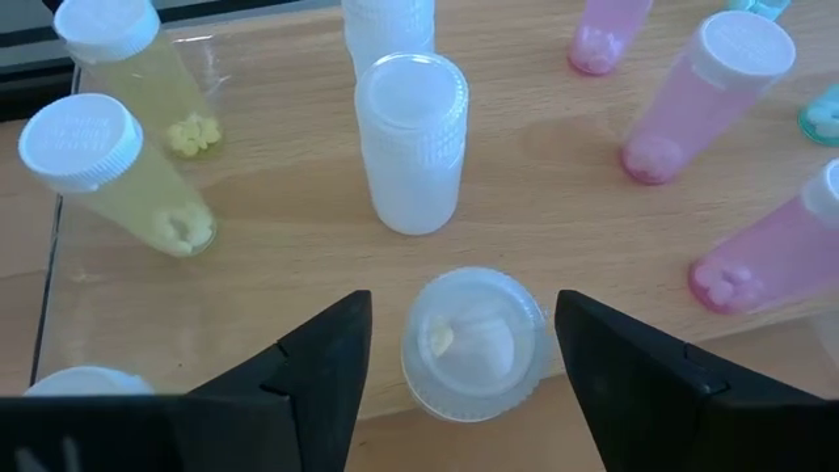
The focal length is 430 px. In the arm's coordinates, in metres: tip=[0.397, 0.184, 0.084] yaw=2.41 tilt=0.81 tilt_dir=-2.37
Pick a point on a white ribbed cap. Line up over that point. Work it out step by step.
White ribbed cap: pixel (80, 146)
Spot straight below the gripper: (462, 313)
Offset right in the picture: about -0.099 m
Offset up in the picture: about 0.039 m
Picture right, in the arm's axes = (cos(yaw), sin(yaw)) = (cos(2.41), sin(2.41)) = (-0.744, 0.668)
Picture up, in the arm's axes = (-sin(yaw), cos(yaw)) = (-0.668, -0.744)
Move = offset right * picture right + offset up * picture up = -0.099 * (-0.744, 0.668) + 0.039 * (-0.668, -0.744) = (0.048, -0.095) m
New position = tip + move = (0.397, 0.184) + (0.048, -0.095) = (0.445, 0.089) m
Distance to move = sqrt(0.048^2 + (-0.095)^2) = 0.106 m
Already lined up (within 0.02 m)? 0.106 >= 0.02, so no
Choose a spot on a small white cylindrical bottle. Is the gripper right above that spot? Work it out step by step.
Small white cylindrical bottle: pixel (412, 89)
Spot straight below the gripper: (462, 313)
Offset right in the picture: about -0.015 m
Offset up in the picture: about 0.057 m
Picture right, in the arm's axes = (cos(yaw), sin(yaw)) = (cos(2.41), sin(2.41)) = (-0.744, 0.668)
Picture up, in the arm's axes = (-sin(yaw), cos(yaw)) = (-0.668, -0.744)
Move = offset right * picture right + offset up * picture up = -0.015 * (-0.744, 0.668) + 0.057 * (-0.668, -0.744) = (-0.027, -0.052) m
New position = tip + move = (0.397, 0.184) + (-0.027, -0.052) = (0.370, 0.132) m
Distance to move = sqrt((-0.027)^2 + (-0.052)^2) = 0.059 m
Lined up (within 0.02 m)? 0.059 >= 0.02, so no
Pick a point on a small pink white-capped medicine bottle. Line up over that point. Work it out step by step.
Small pink white-capped medicine bottle: pixel (774, 264)
Spot straight below the gripper: (462, 313)
Offset right in the picture: about 0.097 m
Offset up in the picture: about 0.018 m
Picture right, in the arm's axes = (cos(yaw), sin(yaw)) = (cos(2.41), sin(2.41)) = (-0.744, 0.668)
Picture up, in the arm's axes = (-sin(yaw), cos(yaw)) = (-0.668, -0.744)
Move = offset right * picture right + offset up * picture up = 0.097 * (-0.744, 0.668) + 0.018 * (-0.668, -0.744) = (-0.084, 0.051) m
New position = tip + move = (0.397, 0.184) + (-0.084, 0.051) = (0.313, 0.235) m
Distance to move = sqrt((-0.084)^2 + 0.051^2) = 0.098 m
Already lined up (within 0.02 m)? 0.098 >= 0.02, so no
